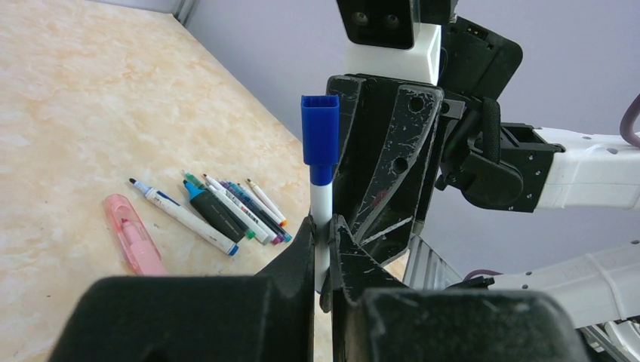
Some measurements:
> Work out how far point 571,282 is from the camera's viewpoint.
324 mm
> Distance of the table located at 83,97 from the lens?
393 mm
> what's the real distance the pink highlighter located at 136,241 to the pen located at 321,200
252 mm
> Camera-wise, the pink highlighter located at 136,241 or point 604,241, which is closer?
the pink highlighter located at 136,241
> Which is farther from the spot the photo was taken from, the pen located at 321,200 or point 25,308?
point 25,308
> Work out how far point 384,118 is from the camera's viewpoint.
180 mm
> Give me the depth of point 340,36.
643 mm
